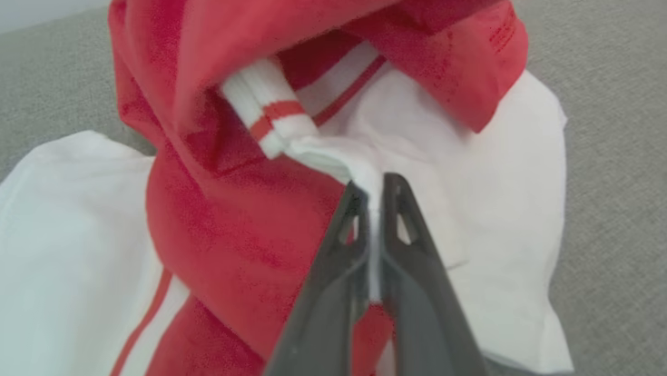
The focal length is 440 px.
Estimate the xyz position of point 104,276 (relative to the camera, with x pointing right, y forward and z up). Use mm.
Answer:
(-70, 140, -27)

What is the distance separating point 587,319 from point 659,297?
0.030 m

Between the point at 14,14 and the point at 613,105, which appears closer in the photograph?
the point at 613,105

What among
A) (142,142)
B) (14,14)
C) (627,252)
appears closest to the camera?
(627,252)

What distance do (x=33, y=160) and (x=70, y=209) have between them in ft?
0.094

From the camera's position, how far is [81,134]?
0.180 metres

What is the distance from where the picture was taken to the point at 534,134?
5.44 inches

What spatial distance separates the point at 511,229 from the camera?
12.5 centimetres

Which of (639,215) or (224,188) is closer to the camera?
(224,188)

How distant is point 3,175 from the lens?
16.8 centimetres

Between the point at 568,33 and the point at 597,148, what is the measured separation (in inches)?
3.68

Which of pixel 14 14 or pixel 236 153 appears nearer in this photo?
pixel 236 153

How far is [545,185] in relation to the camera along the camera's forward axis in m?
0.134

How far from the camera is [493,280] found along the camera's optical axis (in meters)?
0.123

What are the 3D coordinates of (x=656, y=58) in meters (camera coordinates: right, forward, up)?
(0.178, 0.224, 0.071)

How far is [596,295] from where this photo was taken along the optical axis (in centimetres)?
14.2

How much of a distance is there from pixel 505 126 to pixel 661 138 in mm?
108

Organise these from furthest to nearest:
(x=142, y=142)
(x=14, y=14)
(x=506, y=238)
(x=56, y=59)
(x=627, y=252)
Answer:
(x=14, y=14), (x=56, y=59), (x=142, y=142), (x=627, y=252), (x=506, y=238)

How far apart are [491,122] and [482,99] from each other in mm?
14

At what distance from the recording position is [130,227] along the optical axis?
0.507 ft

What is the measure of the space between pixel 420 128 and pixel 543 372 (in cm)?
8.1

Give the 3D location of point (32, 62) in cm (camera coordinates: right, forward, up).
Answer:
(-14.6, 22.0, 6.1)

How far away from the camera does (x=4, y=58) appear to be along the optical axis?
223 millimetres
